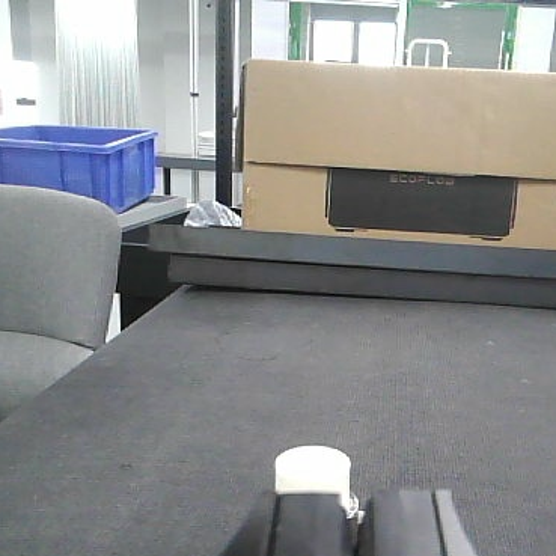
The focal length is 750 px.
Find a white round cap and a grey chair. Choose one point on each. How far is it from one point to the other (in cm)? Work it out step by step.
White round cap: at (315, 469), depth ≈ 30.8 cm
Grey chair: at (29, 294), depth ≈ 114.4 cm
Gap across the image ≈ 47.8 cm
Depth gap = 114.4 − 30.8 = 83.6 cm
Distance = √(gap across the image² + depth gap²) = √(47.8² + 83.6²) = 96.3 cm
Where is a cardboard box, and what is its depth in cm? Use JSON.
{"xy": [427, 151], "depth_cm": 90.5}
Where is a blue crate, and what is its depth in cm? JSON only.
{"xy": [65, 158], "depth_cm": 140.4}
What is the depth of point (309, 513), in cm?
9.8
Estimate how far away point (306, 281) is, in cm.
93.5
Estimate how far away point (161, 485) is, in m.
0.47
